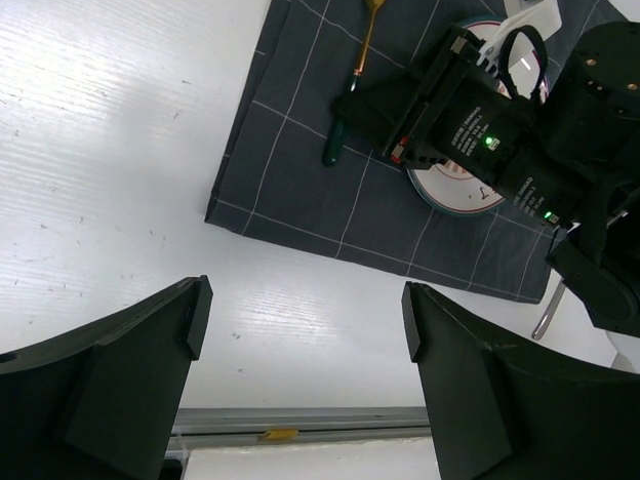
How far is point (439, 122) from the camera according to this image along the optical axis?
0.955ft

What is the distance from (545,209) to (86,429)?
0.269 metres

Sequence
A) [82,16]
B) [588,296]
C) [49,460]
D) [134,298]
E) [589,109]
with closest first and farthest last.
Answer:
[49,460] < [589,109] < [588,296] < [82,16] < [134,298]

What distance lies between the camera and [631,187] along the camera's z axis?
21.6 cm

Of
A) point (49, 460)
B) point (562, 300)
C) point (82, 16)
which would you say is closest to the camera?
point (49, 460)

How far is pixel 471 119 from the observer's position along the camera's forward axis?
276 millimetres

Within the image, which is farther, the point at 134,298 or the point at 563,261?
the point at 134,298

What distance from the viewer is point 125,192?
12.63 inches

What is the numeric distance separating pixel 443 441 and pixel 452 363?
0.080 ft

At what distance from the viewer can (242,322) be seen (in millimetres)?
397

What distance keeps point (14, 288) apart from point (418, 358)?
0.321 meters

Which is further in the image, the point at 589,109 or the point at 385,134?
the point at 385,134

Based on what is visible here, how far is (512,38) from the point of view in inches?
10.59

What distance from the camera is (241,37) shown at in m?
0.323

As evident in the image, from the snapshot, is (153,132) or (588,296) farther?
(153,132)

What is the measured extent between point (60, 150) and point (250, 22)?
0.579ft

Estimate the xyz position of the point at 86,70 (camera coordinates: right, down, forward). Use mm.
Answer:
(-168, -122, 288)

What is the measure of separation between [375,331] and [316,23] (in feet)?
1.068

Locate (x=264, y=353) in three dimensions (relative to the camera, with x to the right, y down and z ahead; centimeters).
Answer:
(-5.8, 11.8, 41.7)

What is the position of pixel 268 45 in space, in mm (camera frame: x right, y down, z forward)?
(-42, -160, 331)

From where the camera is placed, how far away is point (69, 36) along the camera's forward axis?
0.279 meters

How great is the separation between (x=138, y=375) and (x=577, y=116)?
229 mm

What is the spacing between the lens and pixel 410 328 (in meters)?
0.146
